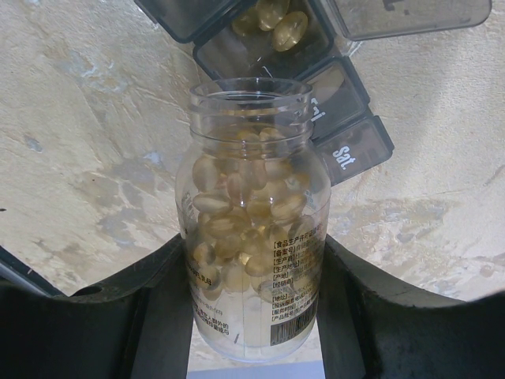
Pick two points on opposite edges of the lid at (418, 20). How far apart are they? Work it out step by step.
Physical size ≈ 3.9 cm
Endpoints: (331, 20), (484, 20)
Size in the image = 484 - 331 = 153 px
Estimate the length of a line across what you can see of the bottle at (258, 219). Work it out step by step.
Physical size ≈ 4.9 cm
Endpoints: (179, 219), (327, 219)
Size in the image = 327 - 179 = 148 px
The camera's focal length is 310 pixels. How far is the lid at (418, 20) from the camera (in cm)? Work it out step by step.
Depth = focal length · physical size / size in the image = 310 · 3.9 / 153 = 7.9 cm
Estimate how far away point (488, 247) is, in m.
0.244
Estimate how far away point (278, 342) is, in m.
0.109
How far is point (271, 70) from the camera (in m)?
0.109
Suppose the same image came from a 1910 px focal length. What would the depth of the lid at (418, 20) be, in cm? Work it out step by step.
Depth = focal length · physical size / size in the image = 1910 · 3.9 / 153 = 48.7 cm
